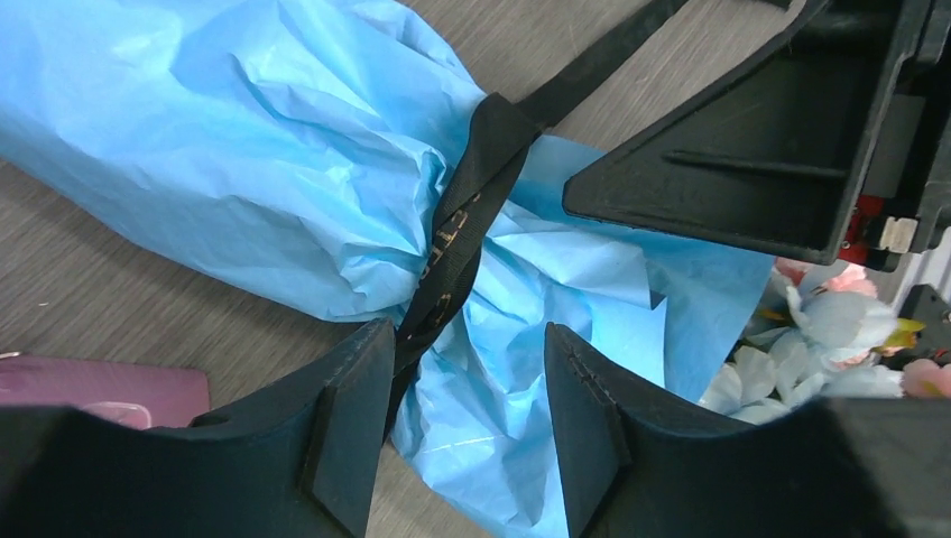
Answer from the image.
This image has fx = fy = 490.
Q: Would the fingers be to the left of the pink box at pixel 144,397 in this picture? Return JSON.
A: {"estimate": false}
Q: Would the gripper be moving away from the blue paper wrap at pixel 246,126 if it shifted to the right? Return JSON.
A: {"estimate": true}
Q: The blue paper wrap at pixel 246,126 stays where it is. Does the pink box at pixel 144,397 need to move up or down in the image to get there? Return JSON.
A: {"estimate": "up"}
